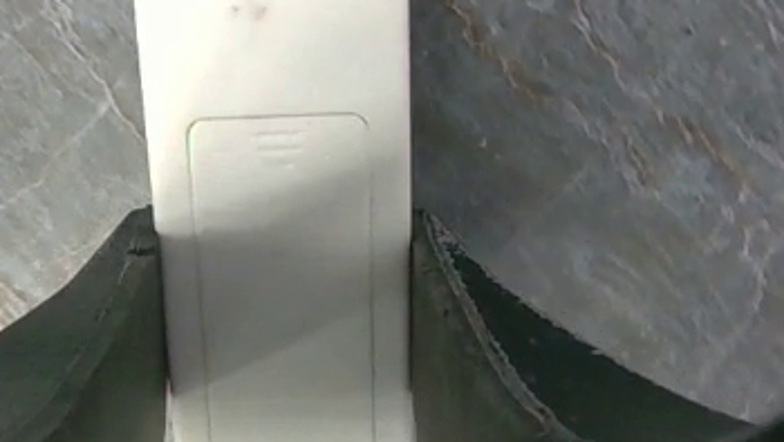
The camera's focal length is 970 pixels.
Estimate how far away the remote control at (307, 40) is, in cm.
12.6
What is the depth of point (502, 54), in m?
0.151
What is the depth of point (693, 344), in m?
0.159
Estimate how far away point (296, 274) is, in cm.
13.4
